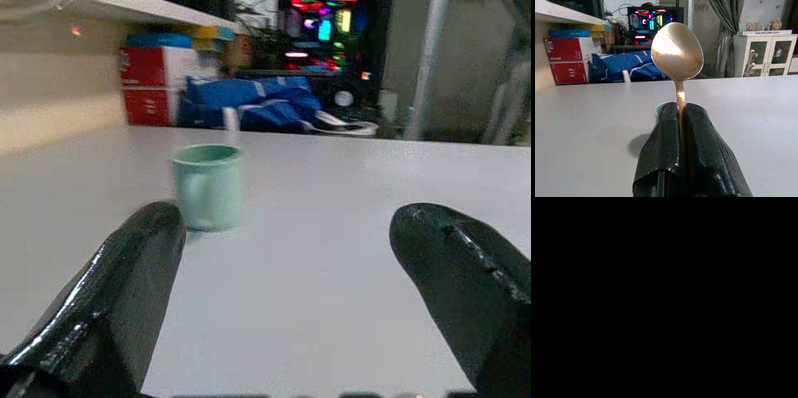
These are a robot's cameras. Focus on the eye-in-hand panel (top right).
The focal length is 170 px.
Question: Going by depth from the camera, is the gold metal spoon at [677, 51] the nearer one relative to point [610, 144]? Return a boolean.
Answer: true

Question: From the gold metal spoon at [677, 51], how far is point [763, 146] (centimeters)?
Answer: It comes to 32.5cm.

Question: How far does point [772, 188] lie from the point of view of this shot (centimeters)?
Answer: 25.9cm, roughly.

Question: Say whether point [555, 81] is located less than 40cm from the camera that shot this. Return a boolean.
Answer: false

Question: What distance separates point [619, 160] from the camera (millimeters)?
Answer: It's 322mm away.

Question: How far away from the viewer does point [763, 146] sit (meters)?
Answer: Roughly 0.350m.

